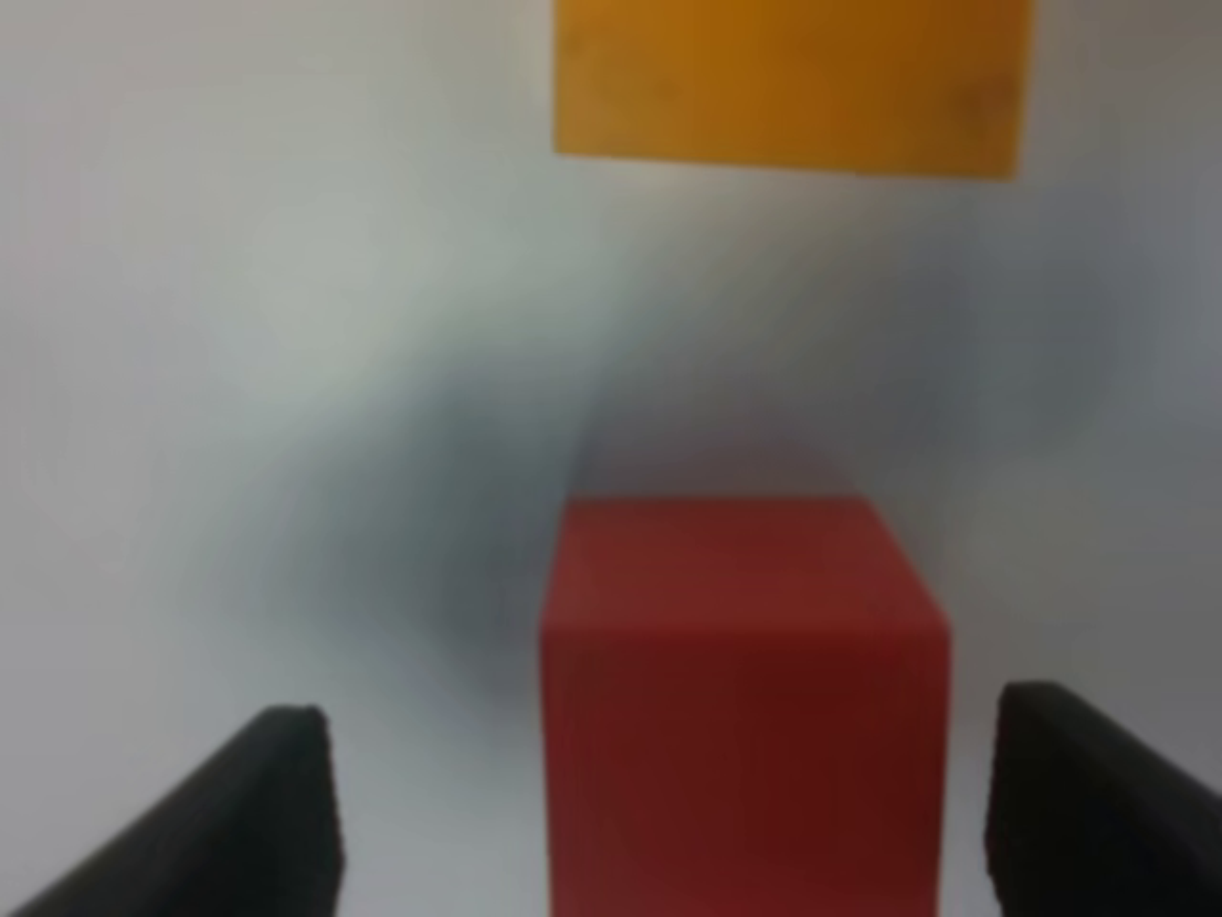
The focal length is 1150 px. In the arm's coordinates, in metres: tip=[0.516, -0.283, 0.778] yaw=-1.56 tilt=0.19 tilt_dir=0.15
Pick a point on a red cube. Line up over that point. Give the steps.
Red cube: at (745, 698)
Spot straight below the gripper: (651, 761)
Error right in the image ≈ 0.008 m
Error up in the image ≈ 0.013 m
Image right, in the arm's axes = (cos(yaw), sin(yaw)) = (cos(-1.56), sin(-1.56)) = (0.011, -1.000)
Image up, in the arm's axes = (-sin(yaw), cos(yaw)) = (1.000, 0.011)
Move = error right · image right + error up · image up = 0.008 · (0.011, -1.000) + 0.013 · (1.000, 0.011) = (0.013, -0.008) m
New position = tip + move = (0.516, -0.283) + (0.013, -0.008) = (0.529, -0.291) m
Length of the move = √(0.013² + (-0.008)²) = 0.015 m
Lined up to begin with (within 0.02 m)? 0.015 < 0.02, so yes
